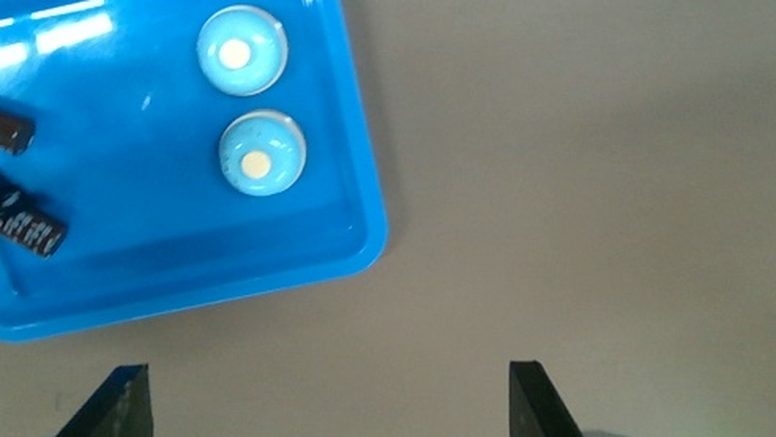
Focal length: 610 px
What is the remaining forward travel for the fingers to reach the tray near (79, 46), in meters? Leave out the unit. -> 0.300
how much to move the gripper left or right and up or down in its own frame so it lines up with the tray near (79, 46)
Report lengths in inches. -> left 7.9, up 4.1
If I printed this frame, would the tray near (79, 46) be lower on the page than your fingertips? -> no
